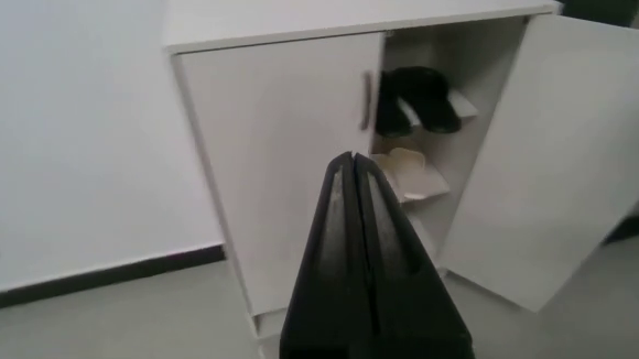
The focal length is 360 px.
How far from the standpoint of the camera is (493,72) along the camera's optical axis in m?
0.652

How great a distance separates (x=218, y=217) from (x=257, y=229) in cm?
8.8

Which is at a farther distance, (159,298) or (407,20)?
(159,298)

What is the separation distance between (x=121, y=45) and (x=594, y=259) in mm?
1457

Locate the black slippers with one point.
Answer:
(420, 97)

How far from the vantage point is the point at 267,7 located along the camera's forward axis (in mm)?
473

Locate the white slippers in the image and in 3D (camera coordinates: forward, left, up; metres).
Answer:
(407,167), at (0.895, -0.216, 0.028)

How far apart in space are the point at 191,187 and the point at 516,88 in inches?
29.89

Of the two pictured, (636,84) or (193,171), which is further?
(193,171)

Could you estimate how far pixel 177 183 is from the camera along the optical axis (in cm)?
91.6

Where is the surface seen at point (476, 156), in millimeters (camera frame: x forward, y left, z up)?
(740, -322, 46)

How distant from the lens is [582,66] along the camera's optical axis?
0.535 m

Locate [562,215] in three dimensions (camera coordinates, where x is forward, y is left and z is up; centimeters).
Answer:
(69.5, -47.2, -7.0)

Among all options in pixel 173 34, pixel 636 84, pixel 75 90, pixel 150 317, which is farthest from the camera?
pixel 150 317

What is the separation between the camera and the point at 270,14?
0.456m

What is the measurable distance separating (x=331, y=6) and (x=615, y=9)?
0.486 m

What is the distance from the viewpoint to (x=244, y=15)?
1.495ft

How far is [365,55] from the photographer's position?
0.478 metres

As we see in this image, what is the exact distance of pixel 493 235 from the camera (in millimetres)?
806

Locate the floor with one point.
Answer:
(138, 319)
